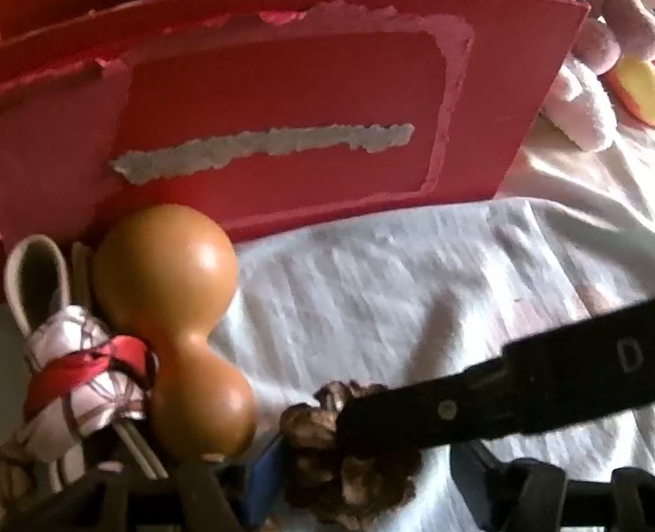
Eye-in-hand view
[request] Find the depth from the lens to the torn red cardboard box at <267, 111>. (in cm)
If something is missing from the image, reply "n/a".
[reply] The scene depth at the torn red cardboard box at <267, 111> is 16 centimetres.
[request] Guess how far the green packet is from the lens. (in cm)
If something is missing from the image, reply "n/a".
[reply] n/a
